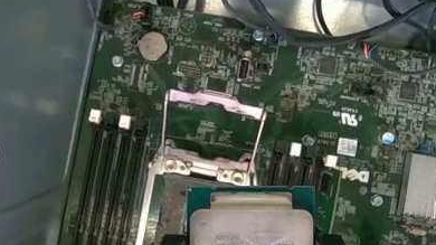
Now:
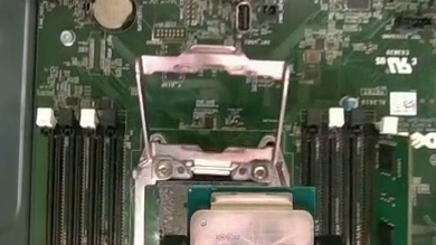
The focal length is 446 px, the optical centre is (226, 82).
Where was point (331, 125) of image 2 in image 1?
[291, 154]
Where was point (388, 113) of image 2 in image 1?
[335, 152]
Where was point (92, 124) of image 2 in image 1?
[127, 126]
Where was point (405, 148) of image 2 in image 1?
[337, 178]
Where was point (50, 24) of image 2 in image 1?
[106, 49]
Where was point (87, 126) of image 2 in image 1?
[123, 127]
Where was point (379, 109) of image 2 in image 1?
[329, 147]
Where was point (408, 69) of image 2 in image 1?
[355, 123]
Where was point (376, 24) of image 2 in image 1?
[337, 87]
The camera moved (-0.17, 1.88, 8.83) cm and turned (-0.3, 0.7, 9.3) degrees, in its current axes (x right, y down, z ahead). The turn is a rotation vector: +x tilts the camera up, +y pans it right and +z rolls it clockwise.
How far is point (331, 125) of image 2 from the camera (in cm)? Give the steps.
In image 1: (291, 154)
Lens distortion: small
Corrected for the turn = (291, 154) rotated by (0.3, -0.7, -9.3) degrees = (296, 141)
Parallax in x = 296 − 331 = -35 px
Pixels from centre = 296 − 226 = 70 px
Depth = (focal length × move right − pixels from centre × move ahead) / parallax = (446 × (-0.17) − 70 × 8.83) / (-35) = (-75.82 − 618.1) / (-35) = -693.92 / (-35) = 19.8 cm
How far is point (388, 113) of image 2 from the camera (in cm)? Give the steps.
In image 1: (335, 152)
Lens distortion: small
Corrected for the turn = (335, 152) rotated by (0.3, -0.7, -9.3) degrees = (339, 131)
Parallax in x = 339 − 388 = -49 px
Pixels from centre = 339 − 226 = 113 px
Depth = (focal length × move right − pixels from centre × move ahead) / parallax = (446 × (-0.17) − 113 × 8.83) / (-49) = (-75.82 − 997.79) / (-49) = -1073.61 / (-49) = 21.9 cm
